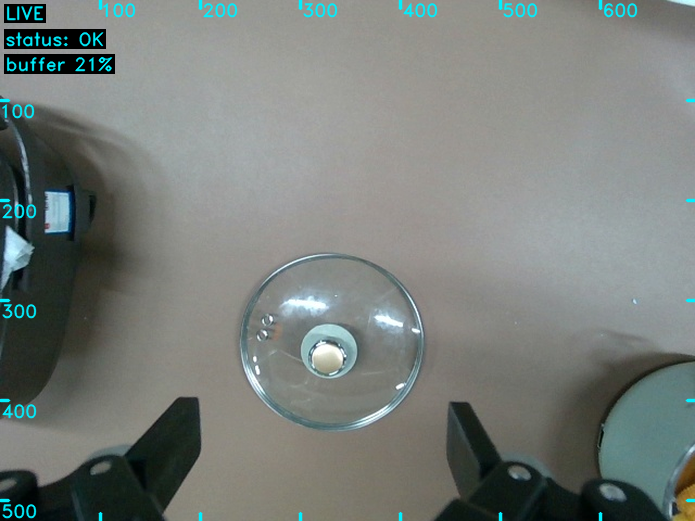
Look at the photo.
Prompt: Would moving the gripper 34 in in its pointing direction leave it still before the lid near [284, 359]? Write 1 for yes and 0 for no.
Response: 0

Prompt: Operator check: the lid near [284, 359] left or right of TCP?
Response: Left.

